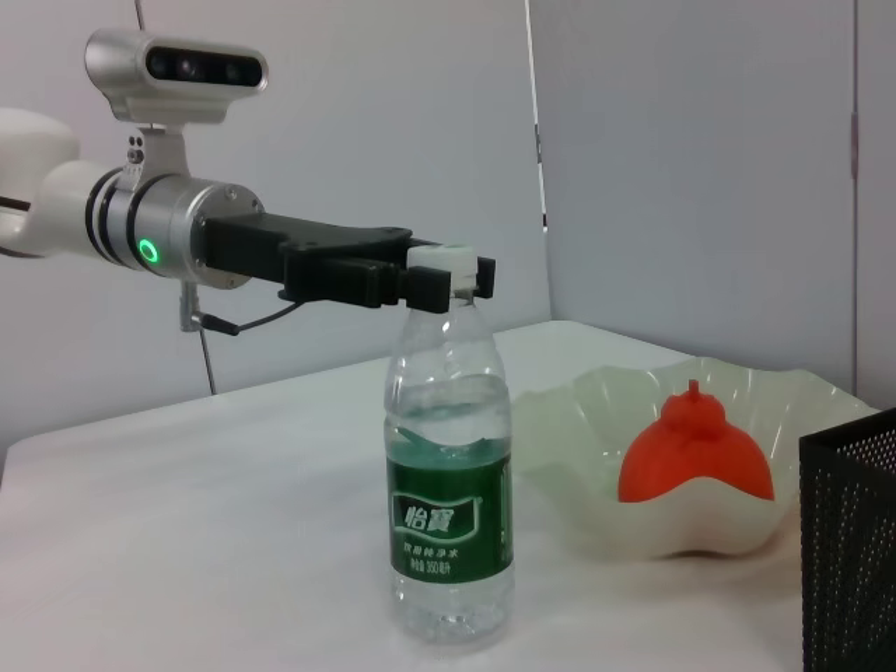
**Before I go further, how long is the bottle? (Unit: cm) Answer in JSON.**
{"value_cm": 18.1}

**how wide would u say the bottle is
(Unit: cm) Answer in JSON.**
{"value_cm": 5.6}

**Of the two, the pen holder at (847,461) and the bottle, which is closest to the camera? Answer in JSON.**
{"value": "pen holder"}

